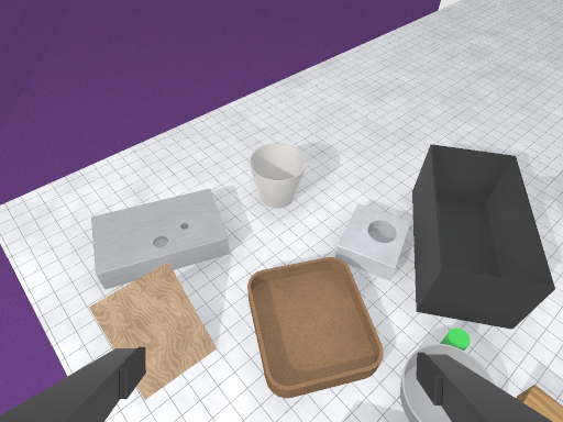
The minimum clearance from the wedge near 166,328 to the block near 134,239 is 3.8 cm.
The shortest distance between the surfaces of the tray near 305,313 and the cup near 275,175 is 10.6 cm.
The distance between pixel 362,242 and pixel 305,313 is 11.6 cm.
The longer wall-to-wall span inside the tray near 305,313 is 13.3 cm.
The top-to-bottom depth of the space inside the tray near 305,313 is 2.2 cm.
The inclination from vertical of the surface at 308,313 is 90 degrees.
